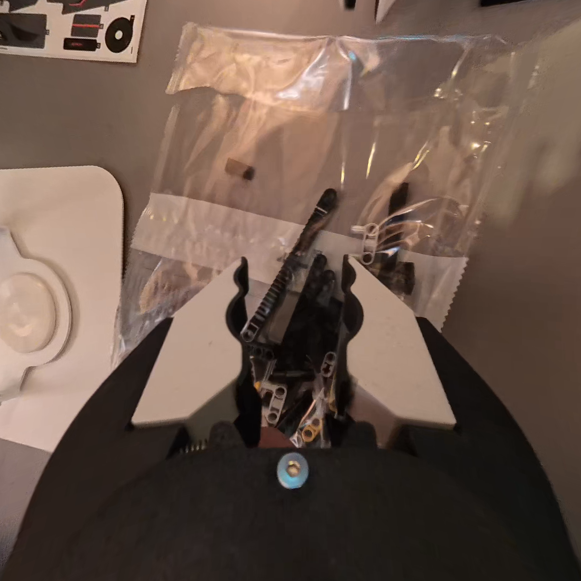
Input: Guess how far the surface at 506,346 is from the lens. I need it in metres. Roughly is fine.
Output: 0.14 m from the camera.
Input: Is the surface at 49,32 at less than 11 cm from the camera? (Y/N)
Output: N.
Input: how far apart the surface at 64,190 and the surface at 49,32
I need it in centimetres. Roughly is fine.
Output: They're about 12 cm apart.
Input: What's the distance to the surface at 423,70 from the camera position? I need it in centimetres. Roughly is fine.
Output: The camera is 14 cm from the surface at 423,70.
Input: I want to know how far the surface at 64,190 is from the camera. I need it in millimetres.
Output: 203 mm or so.
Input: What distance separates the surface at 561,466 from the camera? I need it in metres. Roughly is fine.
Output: Depth: 0.14 m.
